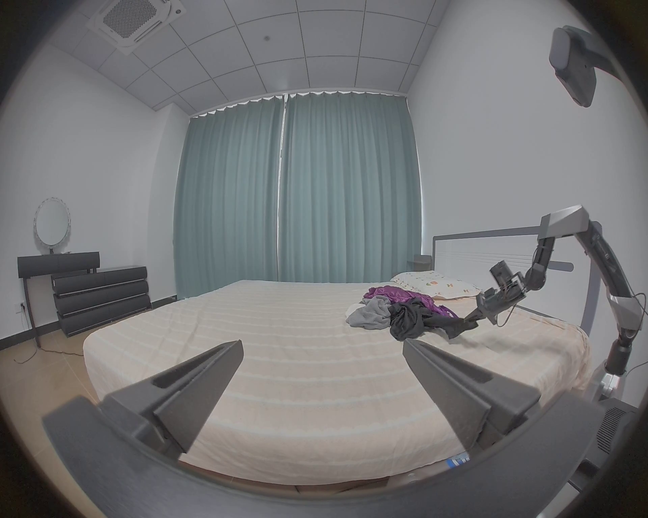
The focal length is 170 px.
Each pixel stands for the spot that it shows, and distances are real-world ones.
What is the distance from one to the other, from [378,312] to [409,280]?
0.813 m

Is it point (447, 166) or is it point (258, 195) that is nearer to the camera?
point (447, 166)

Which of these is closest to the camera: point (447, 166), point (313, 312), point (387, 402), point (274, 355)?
point (387, 402)

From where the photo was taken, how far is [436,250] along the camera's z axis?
1.534m

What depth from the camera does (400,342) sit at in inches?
21.49

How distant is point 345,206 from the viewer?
1.904m

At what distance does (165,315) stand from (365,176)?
2149 millimetres

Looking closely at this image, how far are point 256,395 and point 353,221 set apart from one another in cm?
181.6

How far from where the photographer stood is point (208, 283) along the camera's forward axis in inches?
81.60

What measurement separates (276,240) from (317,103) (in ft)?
6.277

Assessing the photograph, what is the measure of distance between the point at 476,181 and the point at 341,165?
1.401 metres

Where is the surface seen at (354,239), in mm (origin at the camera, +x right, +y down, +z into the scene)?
(340, -212, 1923)

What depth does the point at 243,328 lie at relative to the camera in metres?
0.647

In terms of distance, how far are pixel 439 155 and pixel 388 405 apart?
6.553 ft

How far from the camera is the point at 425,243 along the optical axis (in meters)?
1.822

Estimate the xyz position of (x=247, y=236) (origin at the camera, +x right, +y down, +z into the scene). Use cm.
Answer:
(-90.4, -26.4, 198.2)

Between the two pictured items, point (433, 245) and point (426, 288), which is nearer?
point (426, 288)

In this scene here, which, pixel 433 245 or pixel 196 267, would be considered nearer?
pixel 433 245

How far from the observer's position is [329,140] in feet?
6.137

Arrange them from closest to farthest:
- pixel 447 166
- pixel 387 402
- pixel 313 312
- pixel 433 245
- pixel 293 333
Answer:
pixel 387 402, pixel 293 333, pixel 313 312, pixel 447 166, pixel 433 245

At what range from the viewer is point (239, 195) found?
6.422 feet

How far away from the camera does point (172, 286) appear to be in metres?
2.031

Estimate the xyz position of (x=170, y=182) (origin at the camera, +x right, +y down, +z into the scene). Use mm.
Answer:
(-2177, -1086, 1872)
